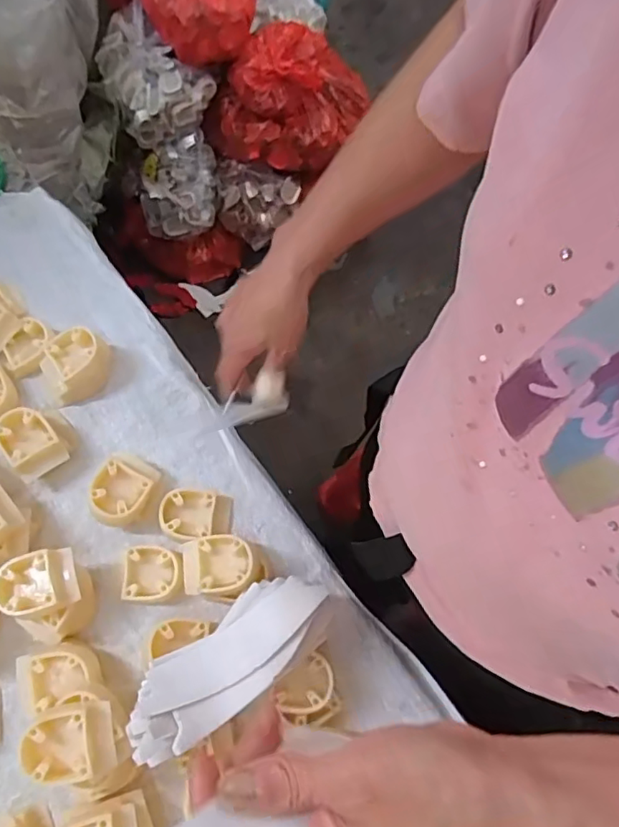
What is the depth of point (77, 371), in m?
0.519
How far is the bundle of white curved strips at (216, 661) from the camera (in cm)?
40.9
